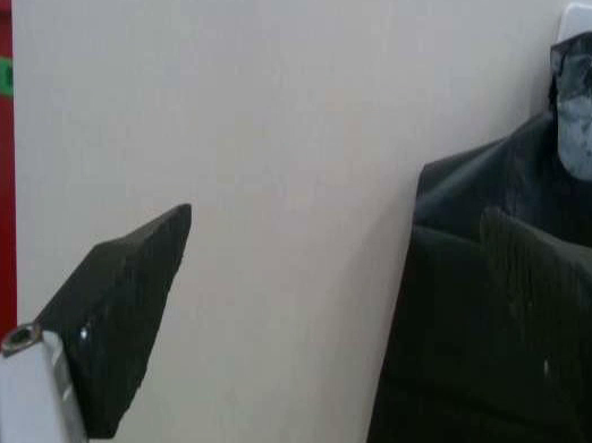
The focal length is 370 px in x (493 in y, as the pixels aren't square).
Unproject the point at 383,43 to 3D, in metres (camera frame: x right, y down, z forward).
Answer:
(0.094, -0.143, 0.390)

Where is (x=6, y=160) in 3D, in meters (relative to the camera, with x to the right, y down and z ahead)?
(-0.433, -0.069, 0.557)

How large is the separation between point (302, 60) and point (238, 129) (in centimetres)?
8.9

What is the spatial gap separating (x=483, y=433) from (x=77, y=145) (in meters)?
0.523

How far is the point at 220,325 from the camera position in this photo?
439 mm

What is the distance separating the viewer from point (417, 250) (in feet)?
1.219

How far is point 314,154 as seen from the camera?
1.342 feet

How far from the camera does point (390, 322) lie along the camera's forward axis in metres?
0.434

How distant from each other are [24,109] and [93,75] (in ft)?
0.271

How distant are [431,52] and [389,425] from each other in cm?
31.0

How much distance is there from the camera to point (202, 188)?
418 mm

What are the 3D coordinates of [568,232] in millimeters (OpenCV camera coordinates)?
(287, 9, 378)

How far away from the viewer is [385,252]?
422 millimetres

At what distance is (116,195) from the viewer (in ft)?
1.379

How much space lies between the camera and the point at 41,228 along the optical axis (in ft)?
1.400

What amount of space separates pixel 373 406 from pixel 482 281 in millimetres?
157

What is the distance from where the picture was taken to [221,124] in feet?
1.334

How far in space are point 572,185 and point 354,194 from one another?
8.67 inches
